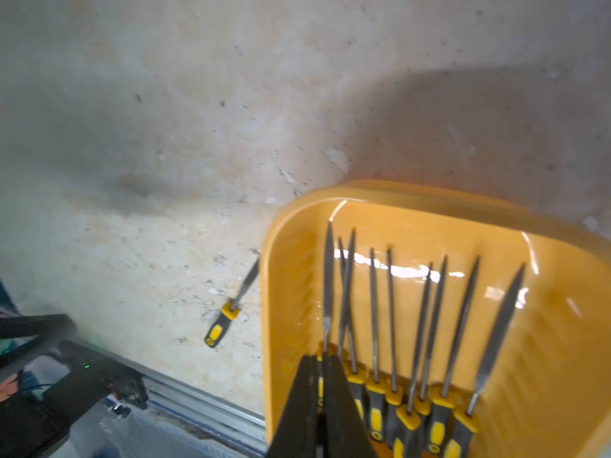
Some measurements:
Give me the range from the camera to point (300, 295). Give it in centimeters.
roughly 19.0 cm
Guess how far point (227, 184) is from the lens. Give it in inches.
roughly 8.5 in
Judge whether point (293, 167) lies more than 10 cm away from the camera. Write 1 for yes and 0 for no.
1
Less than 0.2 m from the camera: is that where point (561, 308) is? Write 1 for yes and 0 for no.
1
